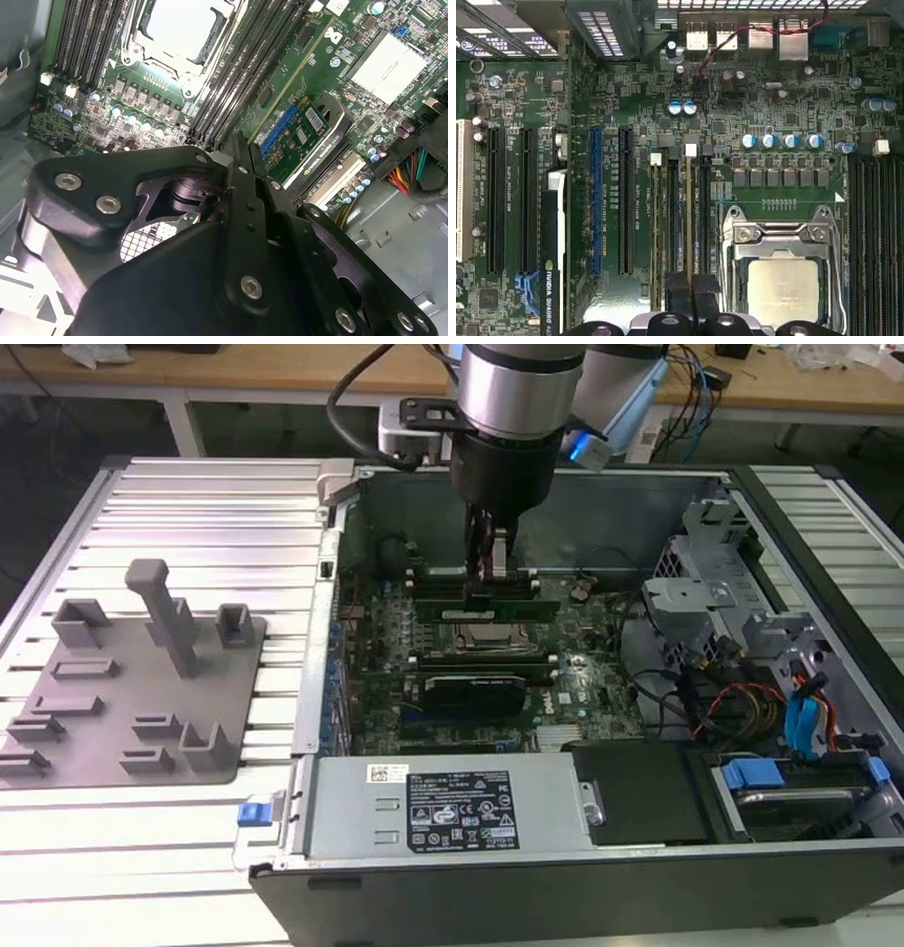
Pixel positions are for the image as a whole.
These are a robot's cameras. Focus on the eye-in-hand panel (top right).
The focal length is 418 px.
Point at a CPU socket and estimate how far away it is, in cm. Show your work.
Location: (783, 286)
Edge pixels: (722, 268), (840, 269)
Apparent size = √((840 − 722)² + (269 − 268)²) = 118 px
Physical size ≈ 7.3 cm
Distance = focal length × physical size / apparent size = 418 × 7.3 / 118 = 25.9 cm
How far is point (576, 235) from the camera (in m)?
0.20
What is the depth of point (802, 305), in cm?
25.1
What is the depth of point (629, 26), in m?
0.19
